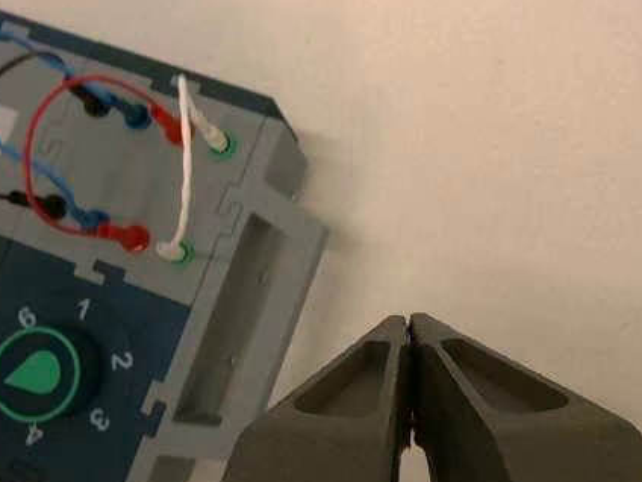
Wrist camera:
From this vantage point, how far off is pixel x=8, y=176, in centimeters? About 26.0 centimeters
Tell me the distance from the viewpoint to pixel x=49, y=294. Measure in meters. About 0.250 meters
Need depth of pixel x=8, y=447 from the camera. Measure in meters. About 0.244 meters
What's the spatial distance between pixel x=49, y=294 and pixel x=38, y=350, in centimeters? About 2.2 centimeters
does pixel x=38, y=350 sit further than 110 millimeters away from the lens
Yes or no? Yes
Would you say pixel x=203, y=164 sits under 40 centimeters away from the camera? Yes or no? Yes
